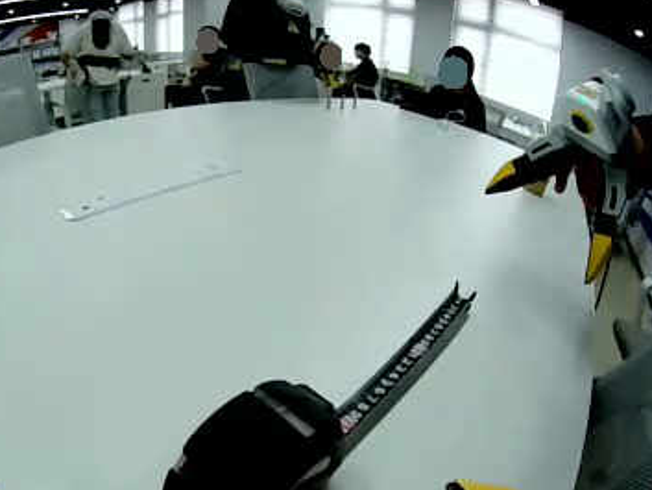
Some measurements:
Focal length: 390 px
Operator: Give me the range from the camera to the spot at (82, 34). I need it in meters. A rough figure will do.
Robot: 2.07 m.
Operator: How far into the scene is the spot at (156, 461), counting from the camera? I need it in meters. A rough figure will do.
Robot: 0.18 m.
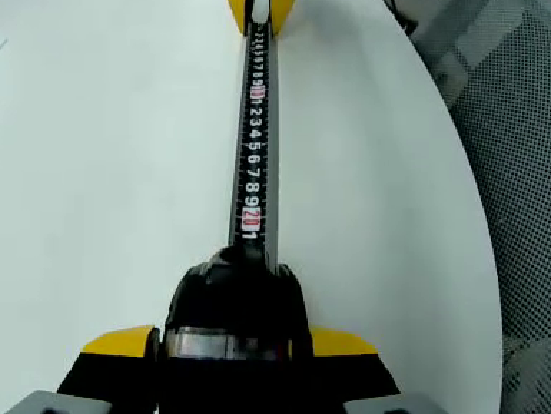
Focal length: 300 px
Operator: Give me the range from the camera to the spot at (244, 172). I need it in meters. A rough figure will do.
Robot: 0.19 m.
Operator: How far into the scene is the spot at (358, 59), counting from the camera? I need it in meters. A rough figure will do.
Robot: 0.26 m.
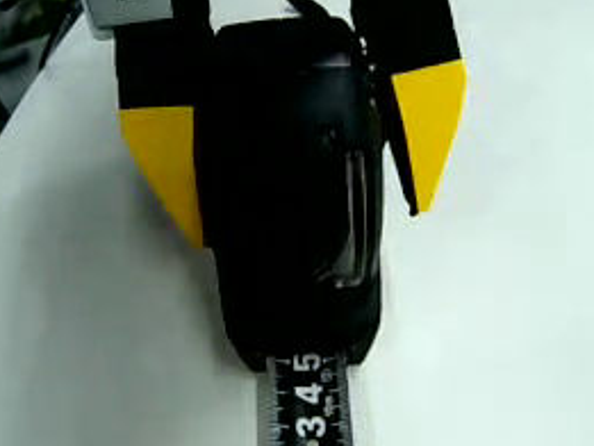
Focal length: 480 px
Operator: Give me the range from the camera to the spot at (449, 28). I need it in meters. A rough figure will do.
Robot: 0.12 m.
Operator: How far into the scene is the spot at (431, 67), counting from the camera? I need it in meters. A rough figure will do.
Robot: 0.12 m.
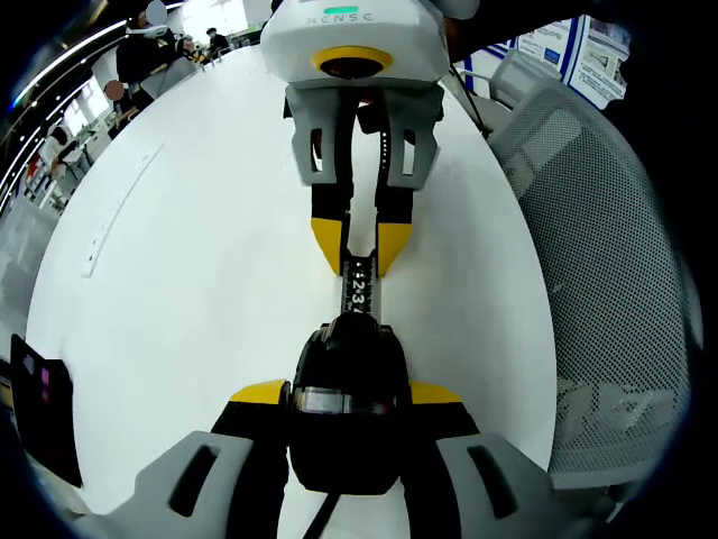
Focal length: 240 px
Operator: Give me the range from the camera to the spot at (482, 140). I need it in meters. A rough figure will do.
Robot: 0.26 m.
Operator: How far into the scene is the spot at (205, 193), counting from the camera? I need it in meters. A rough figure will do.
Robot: 0.23 m.
